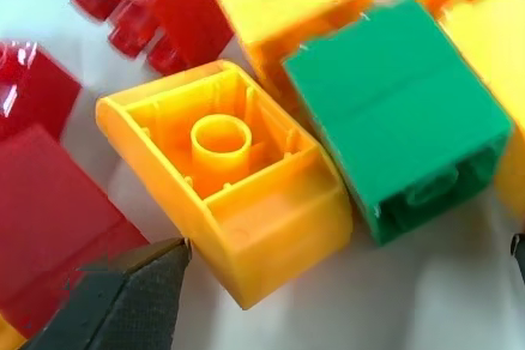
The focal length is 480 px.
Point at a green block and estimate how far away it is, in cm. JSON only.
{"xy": [408, 122], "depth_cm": 8.9}
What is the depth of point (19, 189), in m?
0.099
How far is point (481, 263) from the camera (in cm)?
11.0
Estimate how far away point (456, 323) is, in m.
0.106
